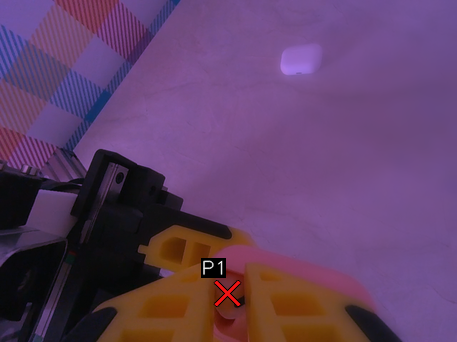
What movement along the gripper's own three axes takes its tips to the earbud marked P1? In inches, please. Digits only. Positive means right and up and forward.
(0.0, -0.4, 0.1)
